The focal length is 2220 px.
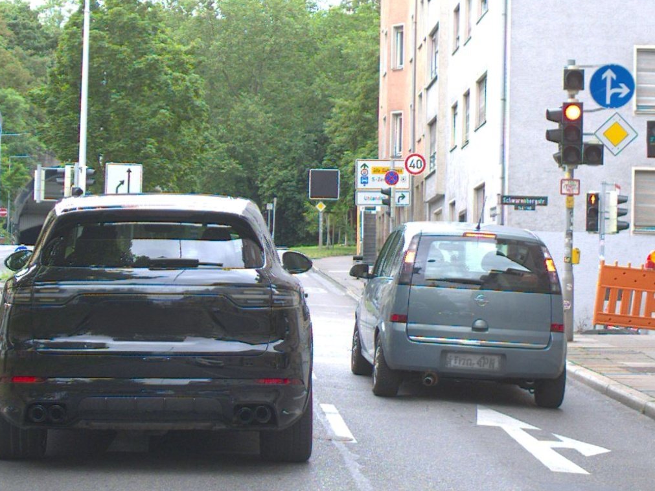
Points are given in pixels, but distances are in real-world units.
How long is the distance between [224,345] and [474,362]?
6.61 m

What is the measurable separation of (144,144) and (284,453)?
61249mm

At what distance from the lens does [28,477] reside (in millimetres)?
12868

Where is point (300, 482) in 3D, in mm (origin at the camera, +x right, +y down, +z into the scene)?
(-155, 1372, 12942)

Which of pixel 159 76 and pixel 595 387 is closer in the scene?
pixel 595 387

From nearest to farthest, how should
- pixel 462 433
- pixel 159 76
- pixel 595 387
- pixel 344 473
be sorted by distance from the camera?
1. pixel 344 473
2. pixel 462 433
3. pixel 595 387
4. pixel 159 76

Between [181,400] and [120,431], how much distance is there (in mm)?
553

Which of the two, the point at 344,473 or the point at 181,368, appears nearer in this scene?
the point at 181,368

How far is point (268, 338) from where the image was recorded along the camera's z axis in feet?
42.5

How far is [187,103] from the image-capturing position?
74.8 m

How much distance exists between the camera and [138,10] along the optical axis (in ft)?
244

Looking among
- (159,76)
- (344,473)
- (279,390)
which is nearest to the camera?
(279,390)

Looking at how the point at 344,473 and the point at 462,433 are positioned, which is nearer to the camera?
the point at 344,473

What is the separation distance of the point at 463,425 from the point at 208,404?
470cm

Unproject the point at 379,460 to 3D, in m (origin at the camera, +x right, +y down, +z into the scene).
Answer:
(0.33, 1.37, 14.29)

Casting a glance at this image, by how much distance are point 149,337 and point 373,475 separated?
65.6 inches

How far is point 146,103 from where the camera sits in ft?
243

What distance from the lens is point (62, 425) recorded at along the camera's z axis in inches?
520

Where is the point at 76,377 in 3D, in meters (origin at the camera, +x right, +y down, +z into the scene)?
(-1.46, 0.77, 12.88)

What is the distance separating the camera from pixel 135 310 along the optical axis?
42.0ft

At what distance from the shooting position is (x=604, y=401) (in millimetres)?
20994

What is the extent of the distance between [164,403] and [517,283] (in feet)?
24.2

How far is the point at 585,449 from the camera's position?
1613cm
